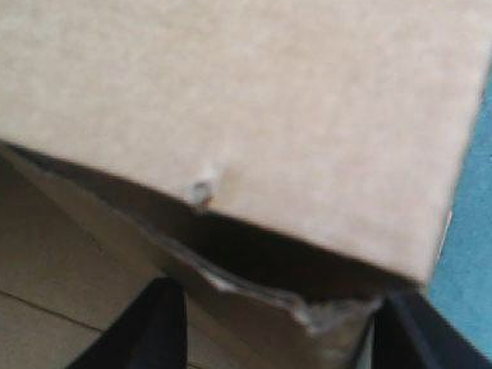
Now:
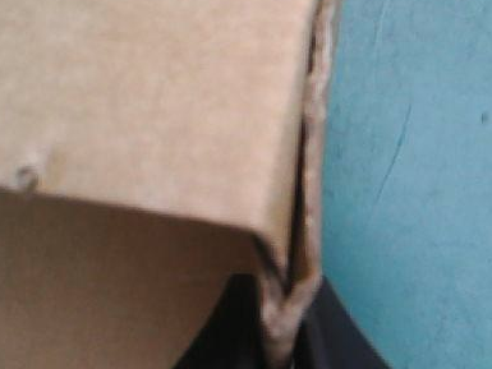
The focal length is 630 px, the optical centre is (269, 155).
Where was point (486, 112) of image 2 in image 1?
out of view
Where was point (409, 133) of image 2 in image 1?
out of view
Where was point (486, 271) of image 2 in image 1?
out of view
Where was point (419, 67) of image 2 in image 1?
out of view
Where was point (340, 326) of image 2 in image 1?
on the gripper
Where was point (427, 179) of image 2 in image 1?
out of view
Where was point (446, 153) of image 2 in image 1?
out of view
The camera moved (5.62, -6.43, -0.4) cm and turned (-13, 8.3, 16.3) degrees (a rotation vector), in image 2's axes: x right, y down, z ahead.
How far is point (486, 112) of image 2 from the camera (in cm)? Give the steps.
In image 1: out of view, so can't triangulate
Estimated depth ~ 27.3 cm
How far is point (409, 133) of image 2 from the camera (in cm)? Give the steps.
In image 1: out of view, so can't triangulate
Estimated depth ~ 27.4 cm
